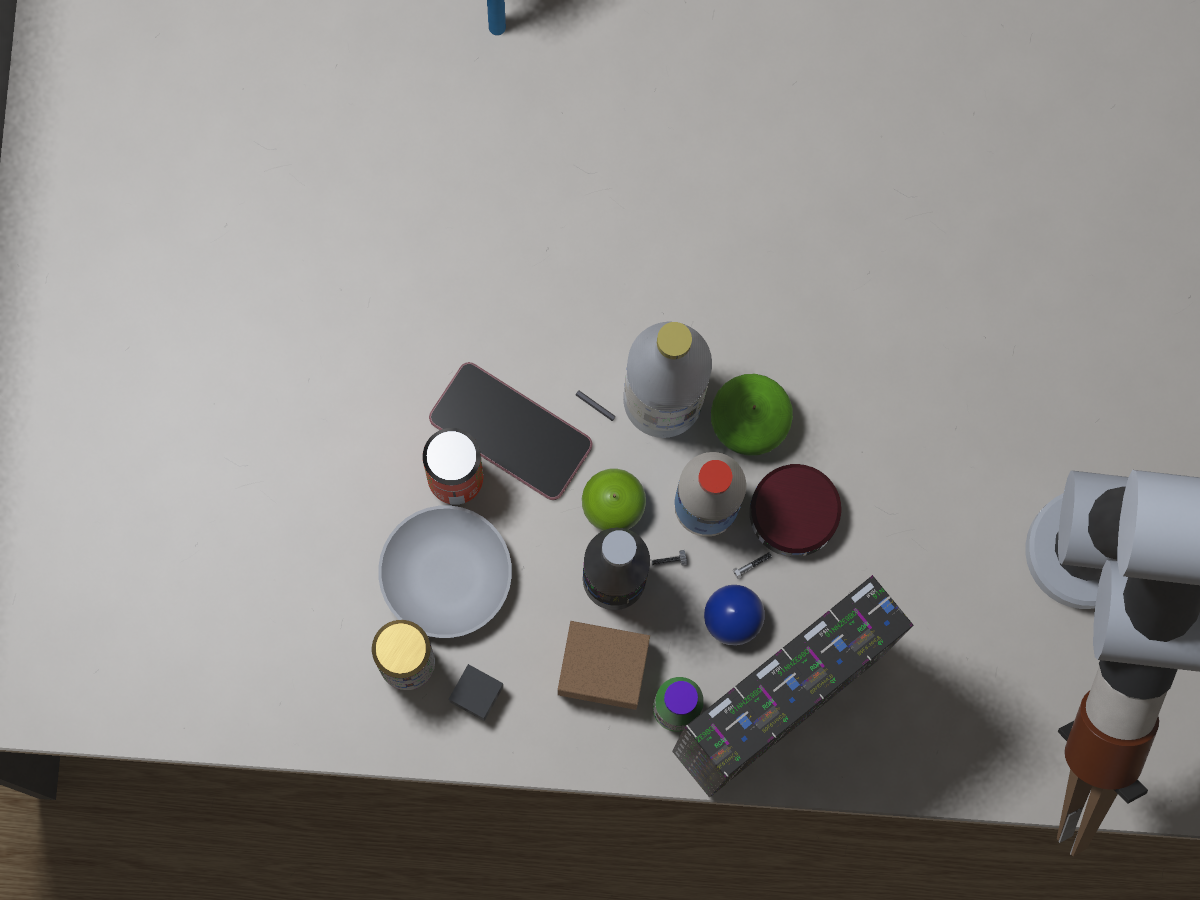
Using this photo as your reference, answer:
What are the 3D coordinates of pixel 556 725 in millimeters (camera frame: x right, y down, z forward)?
(-41, 258, 3173)

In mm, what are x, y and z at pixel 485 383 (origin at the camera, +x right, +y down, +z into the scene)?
(-109, -63, 3215)

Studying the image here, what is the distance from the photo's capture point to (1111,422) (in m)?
3.226

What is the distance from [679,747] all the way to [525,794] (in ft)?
2.881

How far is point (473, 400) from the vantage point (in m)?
3.212

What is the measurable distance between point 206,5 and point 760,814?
120.9 centimetres

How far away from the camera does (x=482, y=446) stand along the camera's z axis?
10.517ft

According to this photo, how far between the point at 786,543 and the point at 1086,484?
0.319 metres

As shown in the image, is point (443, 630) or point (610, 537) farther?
point (443, 630)

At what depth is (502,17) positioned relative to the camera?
322.5cm

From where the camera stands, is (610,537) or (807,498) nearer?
(610,537)

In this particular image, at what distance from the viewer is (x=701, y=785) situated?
3146 mm

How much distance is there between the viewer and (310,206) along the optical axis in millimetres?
3248

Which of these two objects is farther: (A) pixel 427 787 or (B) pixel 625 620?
(A) pixel 427 787

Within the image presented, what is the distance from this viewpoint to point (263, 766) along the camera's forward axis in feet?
10.378

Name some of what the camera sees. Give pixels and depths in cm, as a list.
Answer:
- ball (734, 614): 313.5 cm

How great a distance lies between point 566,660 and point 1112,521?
0.563 meters

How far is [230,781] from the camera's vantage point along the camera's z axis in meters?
3.916
